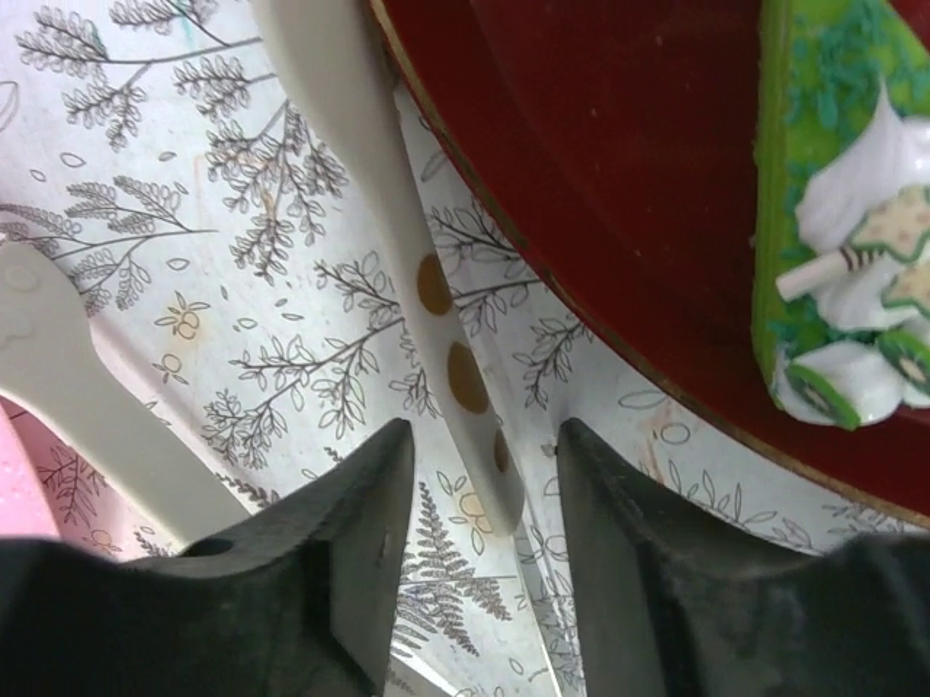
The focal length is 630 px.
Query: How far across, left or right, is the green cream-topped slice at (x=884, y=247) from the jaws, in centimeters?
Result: 5.3 cm right
